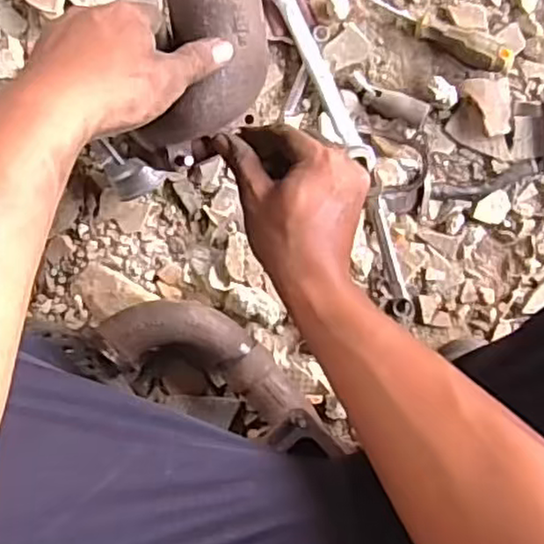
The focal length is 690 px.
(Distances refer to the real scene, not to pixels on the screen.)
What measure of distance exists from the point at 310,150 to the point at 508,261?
0.340m

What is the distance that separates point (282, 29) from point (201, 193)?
179mm

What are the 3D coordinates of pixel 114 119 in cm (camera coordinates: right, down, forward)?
(-8.2, -8.0, 35.8)

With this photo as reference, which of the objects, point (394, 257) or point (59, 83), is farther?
point (394, 257)

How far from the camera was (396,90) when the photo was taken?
0.691 metres

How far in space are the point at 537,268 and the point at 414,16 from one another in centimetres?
28.2

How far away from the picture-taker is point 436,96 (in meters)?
0.668

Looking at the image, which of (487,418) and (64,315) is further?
(64,315)

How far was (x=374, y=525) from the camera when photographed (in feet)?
1.301

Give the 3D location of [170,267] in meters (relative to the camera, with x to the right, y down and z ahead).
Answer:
(-0.102, -0.006, 0.691)

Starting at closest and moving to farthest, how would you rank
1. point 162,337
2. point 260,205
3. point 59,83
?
1. point 59,83
2. point 260,205
3. point 162,337

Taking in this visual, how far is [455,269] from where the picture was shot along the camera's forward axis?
708mm

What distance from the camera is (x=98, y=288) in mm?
686

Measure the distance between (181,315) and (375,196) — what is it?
226 mm

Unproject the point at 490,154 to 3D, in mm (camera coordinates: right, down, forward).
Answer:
(224, -121, 698)

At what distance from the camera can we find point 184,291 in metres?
0.693

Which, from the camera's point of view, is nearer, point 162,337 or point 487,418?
point 487,418

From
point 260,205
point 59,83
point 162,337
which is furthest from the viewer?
point 162,337

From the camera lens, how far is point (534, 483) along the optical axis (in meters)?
0.330

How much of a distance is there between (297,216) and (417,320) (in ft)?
0.995

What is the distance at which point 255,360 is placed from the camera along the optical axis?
65.1 cm

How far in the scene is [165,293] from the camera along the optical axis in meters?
0.691
